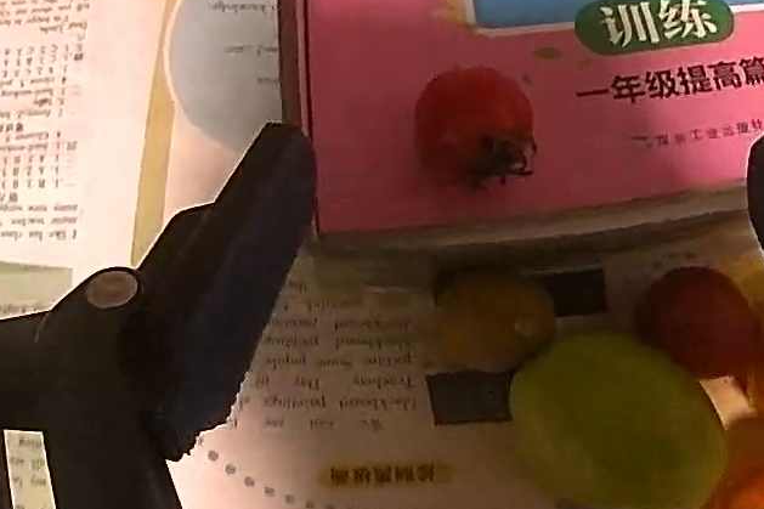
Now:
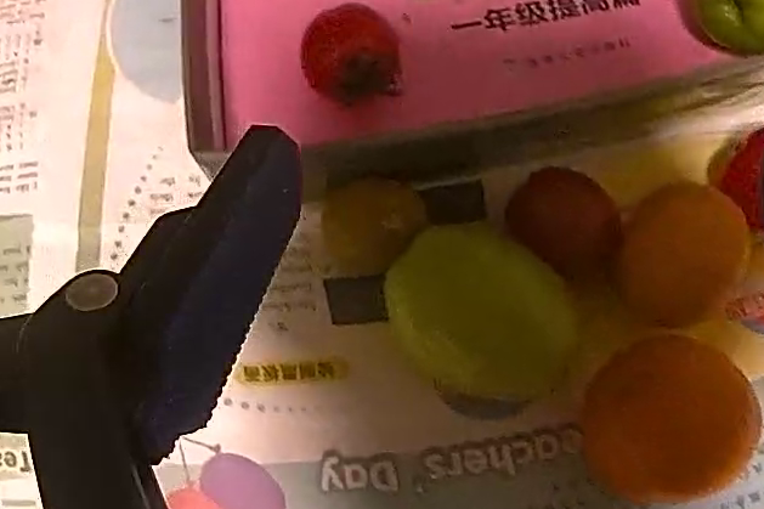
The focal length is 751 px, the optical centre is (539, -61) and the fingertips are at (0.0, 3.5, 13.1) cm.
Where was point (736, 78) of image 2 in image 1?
out of view
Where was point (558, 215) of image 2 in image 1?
[694, 319]
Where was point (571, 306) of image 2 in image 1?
[719, 425]
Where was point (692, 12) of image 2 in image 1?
out of view
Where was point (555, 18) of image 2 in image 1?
[687, 92]
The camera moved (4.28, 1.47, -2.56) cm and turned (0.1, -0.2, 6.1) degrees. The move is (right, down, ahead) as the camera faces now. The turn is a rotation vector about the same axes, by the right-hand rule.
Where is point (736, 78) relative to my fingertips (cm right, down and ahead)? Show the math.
Match in image 1: out of view, so can't triangulate
Estimated depth: about 19.5 cm
Right of the camera: about 5.3 cm
Down from the camera: about 3.7 cm
Offset = (right, down, depth) - fingertips = (5.3, 3.7, 19.5) - (0.0, 3.5, 13.1) = (5.3, 0.2, 6.4) cm
Would closing now pinch that exact spot? no
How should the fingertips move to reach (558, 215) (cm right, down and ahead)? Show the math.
Match in image 1: (694, 319)
Lens distortion: too large to triangulate
Estimated depth: about 17.9 cm
Right of the camera: about 0.5 cm
Down from the camera: about 6.9 cm
Offset = (right, down, depth) - fingertips = (0.5, 6.9, 17.9) - (0.0, 3.5, 13.1) = (0.5, 3.4, 4.8) cm
Would closing now pinch that exact spot? no
